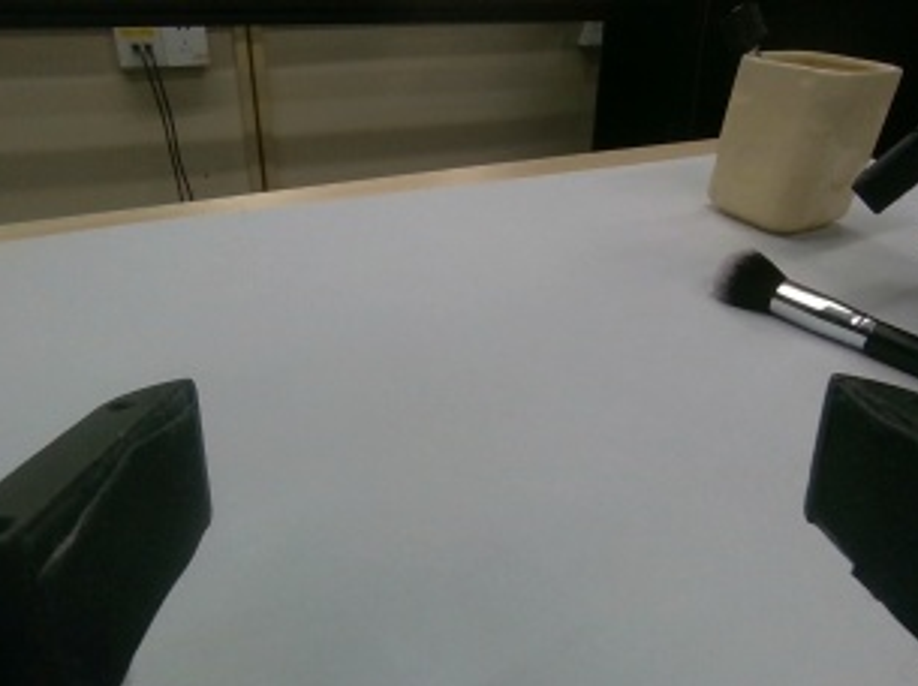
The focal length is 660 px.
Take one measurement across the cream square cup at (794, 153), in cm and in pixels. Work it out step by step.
Real size ≈ 13.5 cm
Opposite edges: (772, 229), (824, 56)
Size in pixels = √((824 − 772)² + (229 − 56)²) = 181 px
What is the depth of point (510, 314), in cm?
35.2
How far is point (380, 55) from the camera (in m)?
1.545
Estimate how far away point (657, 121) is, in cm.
137.4
